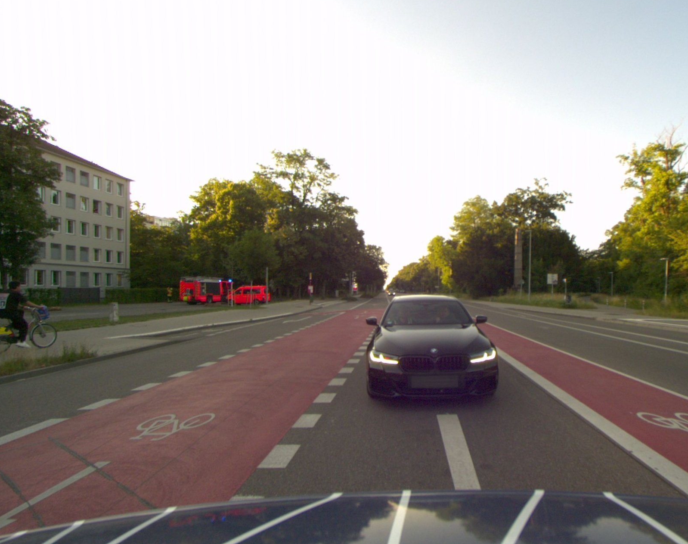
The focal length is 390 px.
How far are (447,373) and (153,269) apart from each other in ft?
191

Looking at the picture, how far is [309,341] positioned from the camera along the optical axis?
1331 cm

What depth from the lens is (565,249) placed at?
56642 millimetres

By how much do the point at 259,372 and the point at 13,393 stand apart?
413 cm

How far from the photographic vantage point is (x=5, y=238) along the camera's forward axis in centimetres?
3560

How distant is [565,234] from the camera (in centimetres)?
5935

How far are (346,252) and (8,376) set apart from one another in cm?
4919

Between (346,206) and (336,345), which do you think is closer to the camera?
(336,345)

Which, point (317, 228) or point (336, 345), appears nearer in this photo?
point (336, 345)

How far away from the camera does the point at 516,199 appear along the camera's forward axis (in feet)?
209

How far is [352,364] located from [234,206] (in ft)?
178

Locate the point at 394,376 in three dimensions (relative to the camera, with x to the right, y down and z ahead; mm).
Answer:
(677, 1346, 4939)

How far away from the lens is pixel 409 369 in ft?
15.4

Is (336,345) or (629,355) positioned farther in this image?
(336,345)

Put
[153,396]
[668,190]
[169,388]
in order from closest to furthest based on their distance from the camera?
[153,396]
[169,388]
[668,190]

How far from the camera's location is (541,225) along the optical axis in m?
64.3

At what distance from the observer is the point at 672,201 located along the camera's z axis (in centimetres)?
4125

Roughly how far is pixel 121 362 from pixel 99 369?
0.95m

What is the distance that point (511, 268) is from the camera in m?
62.8

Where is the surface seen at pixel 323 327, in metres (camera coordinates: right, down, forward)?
(-0.77, 2.56, 18.32)

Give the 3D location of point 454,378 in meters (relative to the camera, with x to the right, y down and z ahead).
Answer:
(1.47, 1.40, 4.89)

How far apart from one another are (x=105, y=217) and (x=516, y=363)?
62.9m

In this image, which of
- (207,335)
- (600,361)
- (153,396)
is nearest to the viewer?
(153,396)
